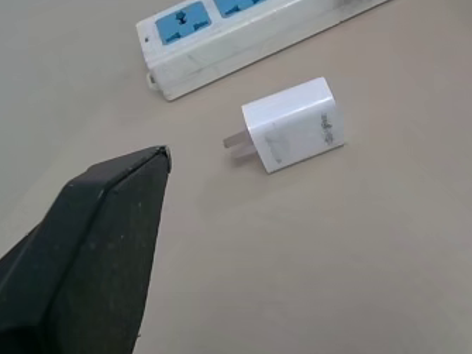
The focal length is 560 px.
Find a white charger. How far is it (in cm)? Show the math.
Location: (293, 126)
Opposite edges: (269, 96), (295, 162)
Size in the image = √((295 − 269)² + (162 − 96)²) = 71 px
Physical size ≈ 4.0 cm
Distance from the camera = focal length × physical size / size in the image = 560 × 4.0 / 71 = 31.5 cm
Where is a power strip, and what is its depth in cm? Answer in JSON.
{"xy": [219, 31], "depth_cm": 35.4}
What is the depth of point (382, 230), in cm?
27.2
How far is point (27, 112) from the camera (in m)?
0.412
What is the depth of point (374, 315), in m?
0.244
